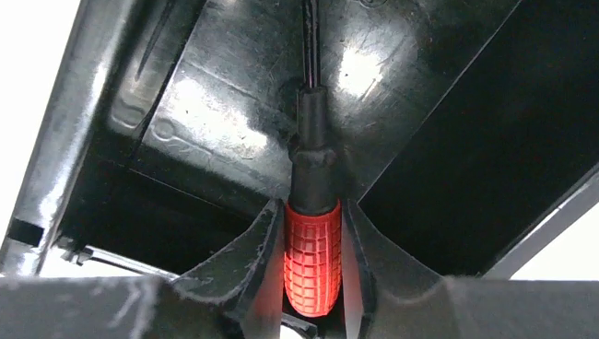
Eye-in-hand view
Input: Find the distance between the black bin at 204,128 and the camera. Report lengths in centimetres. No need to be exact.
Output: 17
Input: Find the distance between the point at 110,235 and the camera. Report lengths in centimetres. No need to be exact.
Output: 15
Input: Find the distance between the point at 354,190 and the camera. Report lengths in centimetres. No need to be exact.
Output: 18
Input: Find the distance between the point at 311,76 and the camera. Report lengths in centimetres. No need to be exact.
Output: 13
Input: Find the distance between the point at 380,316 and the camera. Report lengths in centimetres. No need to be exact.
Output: 6
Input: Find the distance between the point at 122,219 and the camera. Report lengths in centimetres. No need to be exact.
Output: 16
